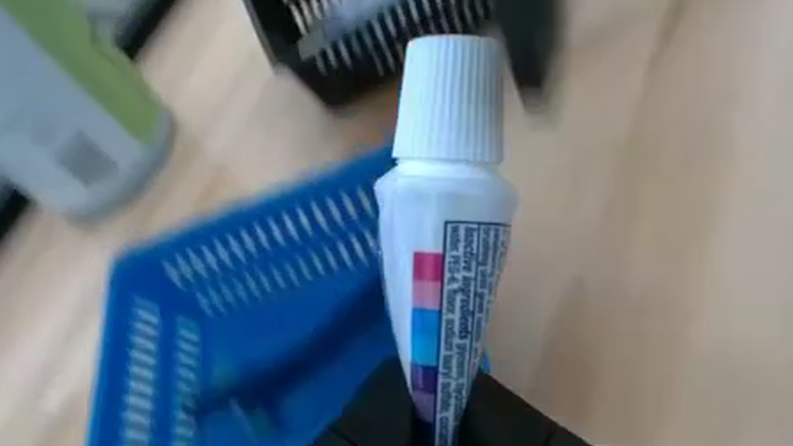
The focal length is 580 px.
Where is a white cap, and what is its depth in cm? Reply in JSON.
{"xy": [450, 112], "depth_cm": 8.4}
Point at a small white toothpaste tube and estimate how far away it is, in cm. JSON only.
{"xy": [446, 195], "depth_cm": 8.3}
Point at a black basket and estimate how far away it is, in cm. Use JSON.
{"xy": [282, 9], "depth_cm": 36.7}
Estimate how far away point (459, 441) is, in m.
0.084
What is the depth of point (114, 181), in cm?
36.3
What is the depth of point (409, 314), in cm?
8.6
